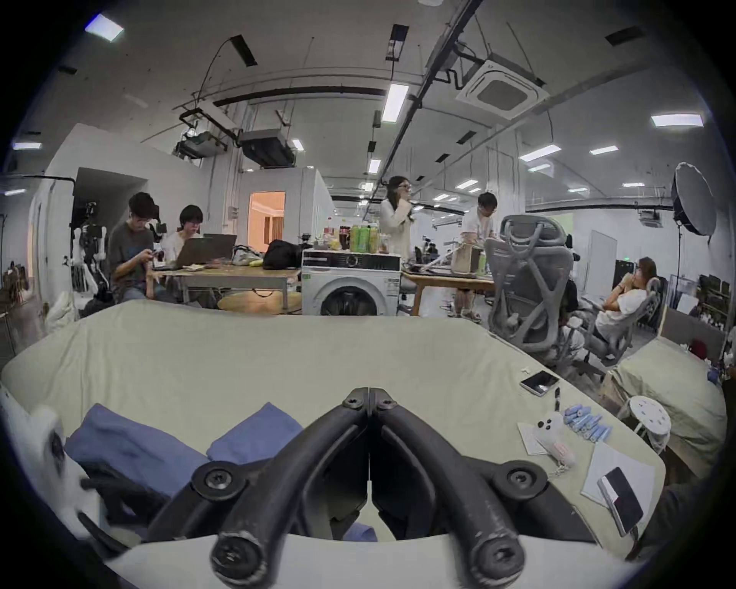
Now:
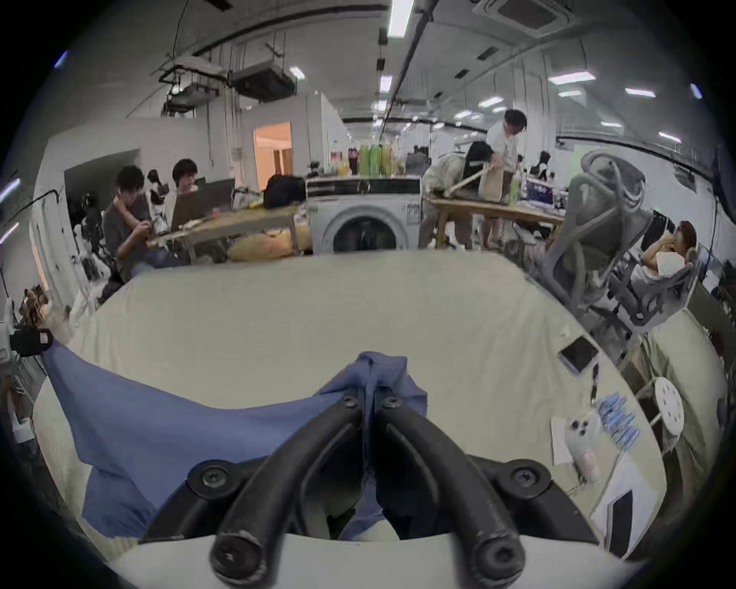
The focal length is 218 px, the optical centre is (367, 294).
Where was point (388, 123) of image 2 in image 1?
[373, 204]
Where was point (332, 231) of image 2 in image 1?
[321, 297]
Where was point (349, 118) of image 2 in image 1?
[338, 195]
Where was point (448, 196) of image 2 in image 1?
[423, 271]
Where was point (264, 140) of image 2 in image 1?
[259, 205]
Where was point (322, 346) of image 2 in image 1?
[318, 378]
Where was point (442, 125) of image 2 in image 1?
[421, 208]
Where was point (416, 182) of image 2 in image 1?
[397, 259]
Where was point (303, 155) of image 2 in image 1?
[293, 225]
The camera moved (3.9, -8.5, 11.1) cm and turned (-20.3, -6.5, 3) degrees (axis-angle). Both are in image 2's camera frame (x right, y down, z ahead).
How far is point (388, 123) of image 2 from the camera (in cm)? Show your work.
Match in image 1: (373, 204)
Lens distortion: too large to triangulate
Depth by eye ≈ 590.4 cm
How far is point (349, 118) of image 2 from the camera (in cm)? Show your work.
Match in image 1: (338, 195)
Lens distortion: too large to triangulate
Depth by eye ≈ 567.6 cm
